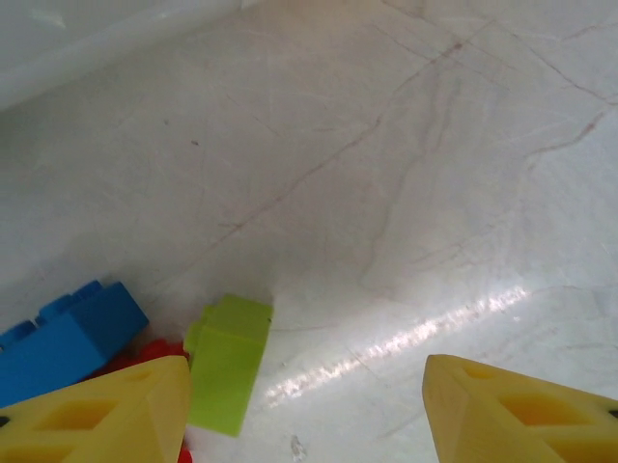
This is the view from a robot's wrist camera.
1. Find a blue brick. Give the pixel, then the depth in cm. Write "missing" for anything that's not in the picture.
(x=64, y=338), 11 centimetres
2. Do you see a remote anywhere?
no
